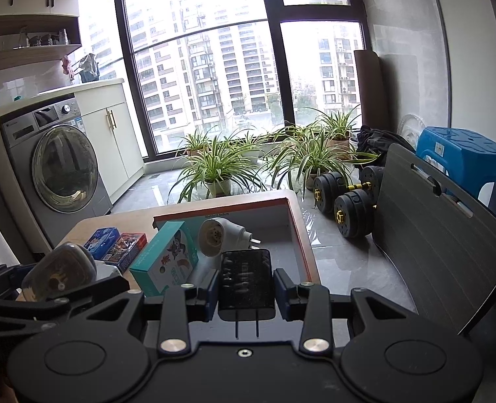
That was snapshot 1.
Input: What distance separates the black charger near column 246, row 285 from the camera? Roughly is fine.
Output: ~12 cm
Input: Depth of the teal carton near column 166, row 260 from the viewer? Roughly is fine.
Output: ~27 cm
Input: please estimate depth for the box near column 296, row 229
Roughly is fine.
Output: ~31 cm
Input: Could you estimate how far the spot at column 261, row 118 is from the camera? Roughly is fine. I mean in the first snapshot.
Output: ~184 cm
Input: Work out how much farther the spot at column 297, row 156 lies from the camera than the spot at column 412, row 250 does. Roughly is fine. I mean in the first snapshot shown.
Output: ~54 cm
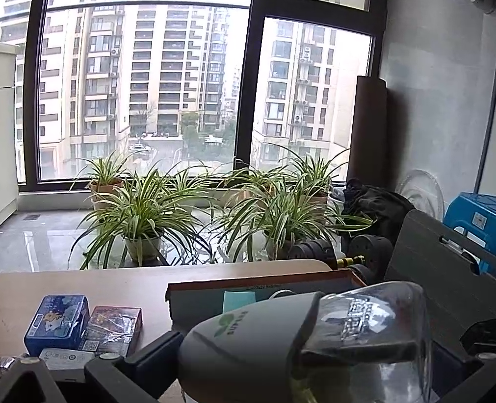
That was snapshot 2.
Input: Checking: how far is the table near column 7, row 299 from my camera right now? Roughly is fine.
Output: ~41 cm
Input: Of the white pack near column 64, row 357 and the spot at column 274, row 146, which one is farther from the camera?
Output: the spot at column 274, row 146
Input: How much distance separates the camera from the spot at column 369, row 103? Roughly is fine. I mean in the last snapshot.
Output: ~168 cm
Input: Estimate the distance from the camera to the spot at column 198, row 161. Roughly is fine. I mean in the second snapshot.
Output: ~197 cm
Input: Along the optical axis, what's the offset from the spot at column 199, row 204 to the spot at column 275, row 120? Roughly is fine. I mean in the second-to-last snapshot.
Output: ~132 cm
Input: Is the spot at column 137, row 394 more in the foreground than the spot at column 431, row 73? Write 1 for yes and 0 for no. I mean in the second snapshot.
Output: 1
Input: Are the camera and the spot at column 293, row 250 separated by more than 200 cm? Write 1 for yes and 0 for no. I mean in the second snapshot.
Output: 0
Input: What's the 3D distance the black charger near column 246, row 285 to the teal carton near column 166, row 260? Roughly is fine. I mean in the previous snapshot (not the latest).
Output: ~18 cm
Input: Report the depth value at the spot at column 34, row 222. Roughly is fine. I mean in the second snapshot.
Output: ~164 cm
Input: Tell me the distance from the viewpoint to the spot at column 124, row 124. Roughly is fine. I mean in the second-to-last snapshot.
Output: ~169 cm
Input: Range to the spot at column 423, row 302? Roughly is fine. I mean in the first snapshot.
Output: ~50 cm
